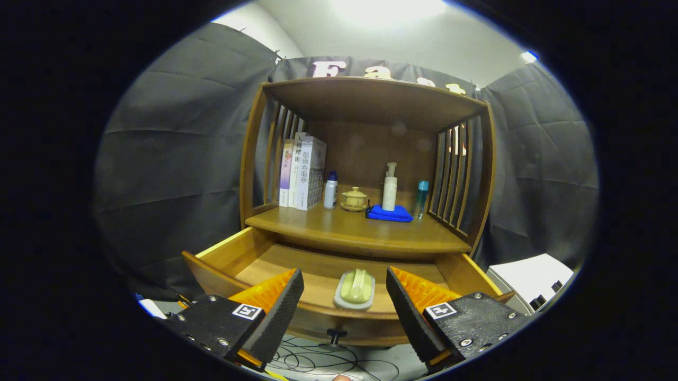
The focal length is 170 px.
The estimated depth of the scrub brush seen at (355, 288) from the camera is 10.9 inches.
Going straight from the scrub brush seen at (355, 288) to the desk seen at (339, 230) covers 6.1 inches.
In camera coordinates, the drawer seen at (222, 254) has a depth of 10.3 inches.
